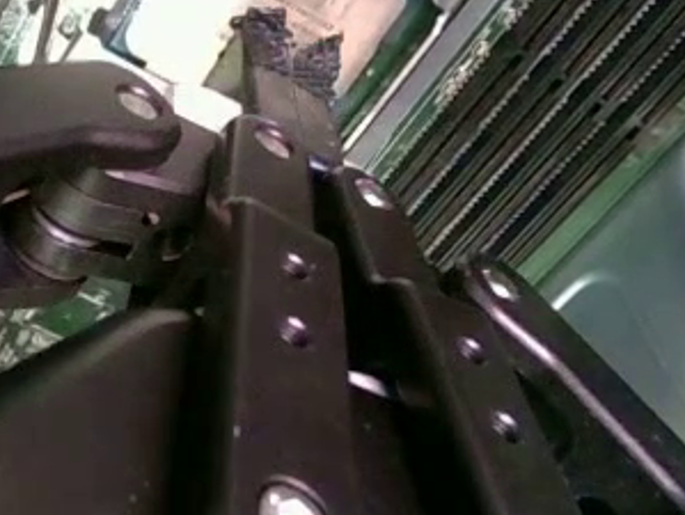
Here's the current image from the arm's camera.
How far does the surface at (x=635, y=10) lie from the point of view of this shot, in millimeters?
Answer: 180 millimeters
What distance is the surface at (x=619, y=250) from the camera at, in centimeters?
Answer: 20.8 centimeters
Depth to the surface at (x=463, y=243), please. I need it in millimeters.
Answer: 211 millimeters
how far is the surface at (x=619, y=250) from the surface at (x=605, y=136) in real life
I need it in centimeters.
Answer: 2.6 centimeters
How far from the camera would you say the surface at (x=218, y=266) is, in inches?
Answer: 3.6 inches
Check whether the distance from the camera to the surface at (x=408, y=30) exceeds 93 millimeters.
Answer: yes
